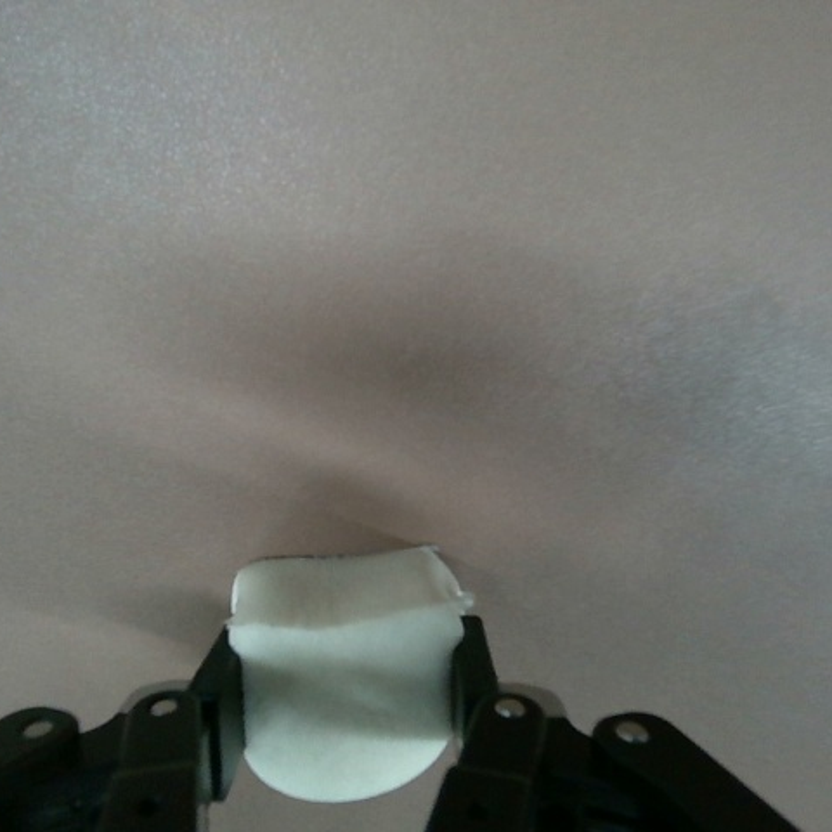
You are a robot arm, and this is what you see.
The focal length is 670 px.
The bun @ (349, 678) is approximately 4.3cm in width.
